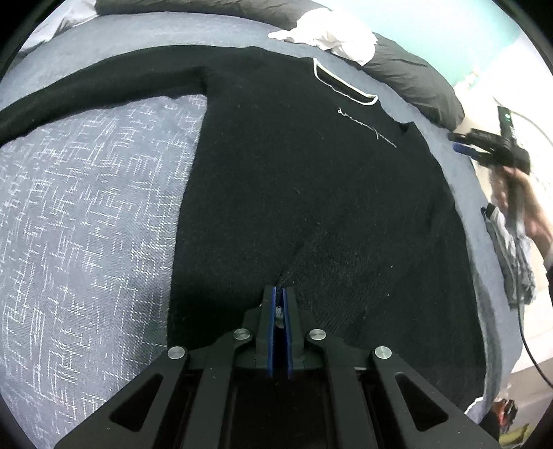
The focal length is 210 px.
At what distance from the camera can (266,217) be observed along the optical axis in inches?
5.33

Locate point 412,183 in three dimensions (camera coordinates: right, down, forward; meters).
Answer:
(0.184, -0.070, 0.239)

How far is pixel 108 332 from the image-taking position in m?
0.070

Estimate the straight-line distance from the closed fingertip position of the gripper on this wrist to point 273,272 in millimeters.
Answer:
15

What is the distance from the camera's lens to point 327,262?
13.6cm

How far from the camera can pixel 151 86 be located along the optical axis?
0.130 meters

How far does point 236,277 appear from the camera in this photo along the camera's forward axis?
113 millimetres

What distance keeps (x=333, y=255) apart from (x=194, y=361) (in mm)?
108

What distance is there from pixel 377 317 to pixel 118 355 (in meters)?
0.165

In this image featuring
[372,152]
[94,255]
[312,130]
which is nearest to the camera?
[94,255]

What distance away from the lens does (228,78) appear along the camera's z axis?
16.3 centimetres

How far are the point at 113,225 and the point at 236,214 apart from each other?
0.247 ft

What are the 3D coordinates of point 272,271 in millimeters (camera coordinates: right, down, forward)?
(-2, 21, 122)

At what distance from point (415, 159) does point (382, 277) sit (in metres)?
0.268

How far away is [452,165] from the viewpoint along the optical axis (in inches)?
22.10

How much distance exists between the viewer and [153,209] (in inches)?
4.22

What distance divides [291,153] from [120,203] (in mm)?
136

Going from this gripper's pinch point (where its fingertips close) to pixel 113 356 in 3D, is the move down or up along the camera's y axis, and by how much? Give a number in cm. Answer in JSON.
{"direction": "down", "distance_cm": 2.3}

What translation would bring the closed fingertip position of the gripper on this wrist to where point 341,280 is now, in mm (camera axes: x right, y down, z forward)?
(44, -5, 5)

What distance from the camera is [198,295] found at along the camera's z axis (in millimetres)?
102

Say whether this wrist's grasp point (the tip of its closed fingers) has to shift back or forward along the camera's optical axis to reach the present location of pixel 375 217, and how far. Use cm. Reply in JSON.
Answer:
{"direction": "forward", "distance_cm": 4.2}

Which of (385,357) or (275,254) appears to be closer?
(385,357)

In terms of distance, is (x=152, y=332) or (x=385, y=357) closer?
(x=385, y=357)

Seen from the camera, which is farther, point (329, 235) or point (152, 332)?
point (329, 235)

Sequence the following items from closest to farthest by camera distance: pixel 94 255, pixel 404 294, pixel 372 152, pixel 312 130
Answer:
pixel 94 255
pixel 404 294
pixel 312 130
pixel 372 152

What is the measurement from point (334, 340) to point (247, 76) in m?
0.261

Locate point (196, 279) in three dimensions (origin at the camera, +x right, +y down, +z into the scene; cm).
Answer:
(-4.2, 2.3, 10.4)
